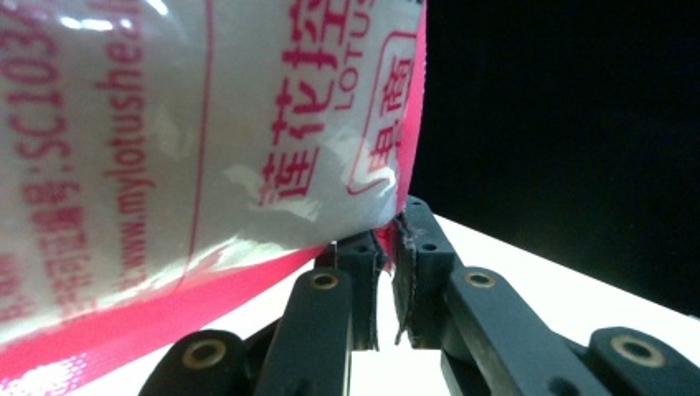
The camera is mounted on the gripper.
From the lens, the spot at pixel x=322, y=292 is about 6.8 cm away.
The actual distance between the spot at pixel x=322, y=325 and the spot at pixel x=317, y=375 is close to 1.0 cm.
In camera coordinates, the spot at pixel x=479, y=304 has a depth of 6.5 cm.
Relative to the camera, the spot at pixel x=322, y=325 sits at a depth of 6.0 cm.
